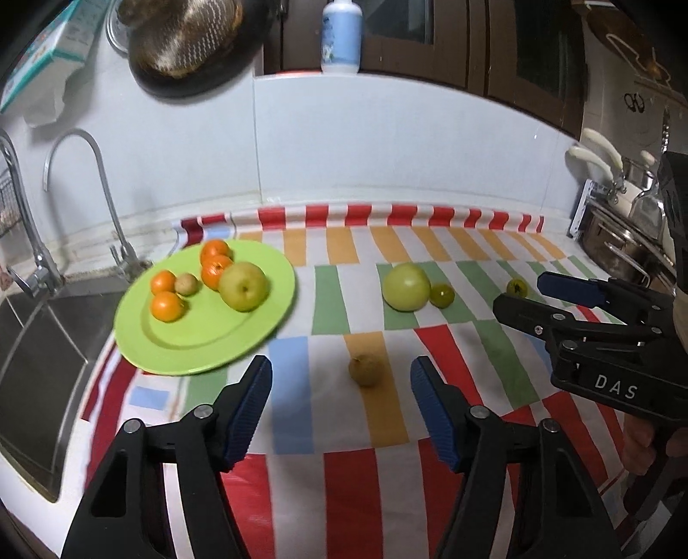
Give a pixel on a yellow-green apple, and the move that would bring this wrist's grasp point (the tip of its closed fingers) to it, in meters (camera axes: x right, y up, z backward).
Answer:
[242, 285], offset (-0.092, 0.041, -0.107)

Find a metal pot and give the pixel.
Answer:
(619,240)

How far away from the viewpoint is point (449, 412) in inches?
2.98

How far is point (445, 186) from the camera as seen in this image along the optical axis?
1.370 ft

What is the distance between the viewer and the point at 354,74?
11.51 inches

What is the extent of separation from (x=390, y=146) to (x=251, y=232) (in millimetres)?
263

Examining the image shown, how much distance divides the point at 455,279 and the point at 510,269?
11.5cm

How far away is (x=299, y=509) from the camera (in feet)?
0.411

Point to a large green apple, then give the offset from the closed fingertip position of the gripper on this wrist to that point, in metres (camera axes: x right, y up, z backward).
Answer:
(406, 287), offset (0.063, 0.040, -0.117)

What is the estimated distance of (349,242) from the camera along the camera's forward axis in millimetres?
382

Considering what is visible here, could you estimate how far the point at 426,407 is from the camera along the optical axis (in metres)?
0.093

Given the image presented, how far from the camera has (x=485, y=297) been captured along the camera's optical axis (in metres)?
0.292

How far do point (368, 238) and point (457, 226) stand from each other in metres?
0.184

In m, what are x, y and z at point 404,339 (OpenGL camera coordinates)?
(0.060, -0.045, -0.242)

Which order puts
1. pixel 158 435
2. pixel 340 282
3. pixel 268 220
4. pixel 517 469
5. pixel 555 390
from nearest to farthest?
pixel 158 435, pixel 517 469, pixel 555 390, pixel 340 282, pixel 268 220

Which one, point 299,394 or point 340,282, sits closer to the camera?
point 299,394

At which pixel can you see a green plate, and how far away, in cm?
(201, 344), 22.2 cm

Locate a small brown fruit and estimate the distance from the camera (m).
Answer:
(366, 369), 0.193 m

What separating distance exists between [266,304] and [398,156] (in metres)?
0.309

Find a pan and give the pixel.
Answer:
[188,43]

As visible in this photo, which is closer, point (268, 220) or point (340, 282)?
point (340, 282)

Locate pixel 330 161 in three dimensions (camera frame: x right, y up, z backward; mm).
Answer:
(-16, 203, -373)

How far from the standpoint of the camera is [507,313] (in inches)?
5.13
